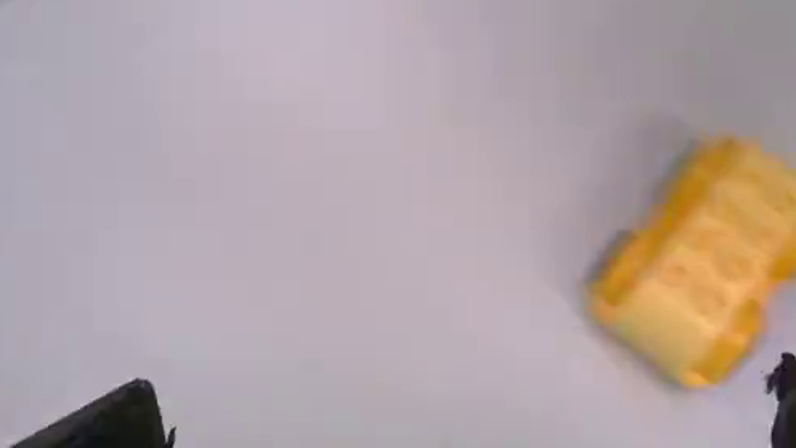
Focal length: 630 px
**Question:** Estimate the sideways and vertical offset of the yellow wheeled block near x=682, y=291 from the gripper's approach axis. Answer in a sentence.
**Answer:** Move the gripper 7.6 centimeters to the right and 5.9 centimeters down.

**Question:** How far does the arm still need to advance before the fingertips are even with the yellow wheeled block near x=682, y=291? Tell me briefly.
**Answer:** 11.2 centimeters.

